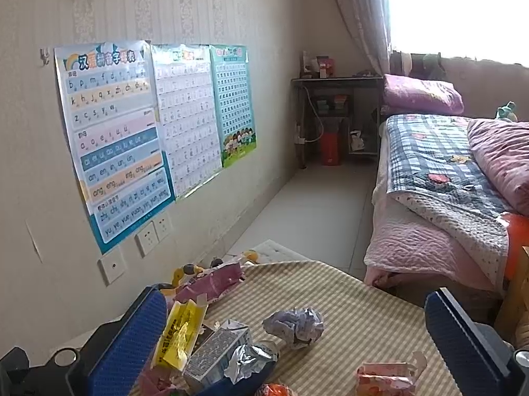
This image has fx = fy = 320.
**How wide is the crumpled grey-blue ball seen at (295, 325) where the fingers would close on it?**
8.0 cm

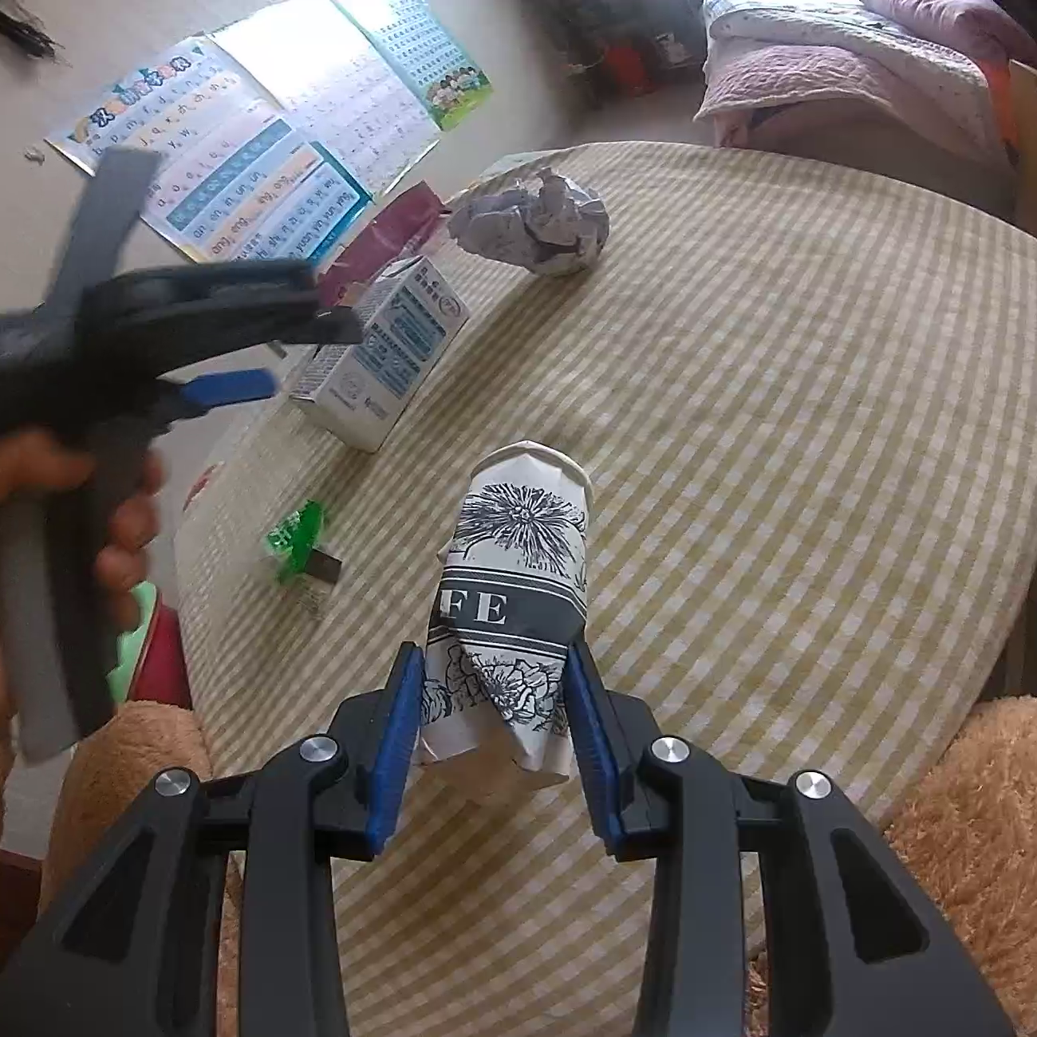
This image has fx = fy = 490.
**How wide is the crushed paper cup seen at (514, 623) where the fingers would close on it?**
3.8 cm

